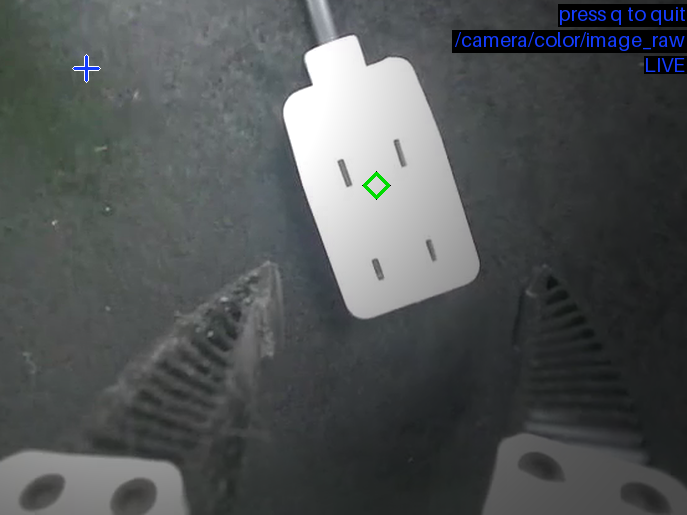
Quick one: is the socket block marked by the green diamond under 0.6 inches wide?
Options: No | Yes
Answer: No
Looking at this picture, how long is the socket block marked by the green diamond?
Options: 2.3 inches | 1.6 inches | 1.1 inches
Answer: 2.3 inches
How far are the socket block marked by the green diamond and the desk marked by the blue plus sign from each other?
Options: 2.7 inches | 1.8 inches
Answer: 2.7 inches
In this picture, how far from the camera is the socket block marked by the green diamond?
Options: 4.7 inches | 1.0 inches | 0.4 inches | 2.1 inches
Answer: 4.7 inches
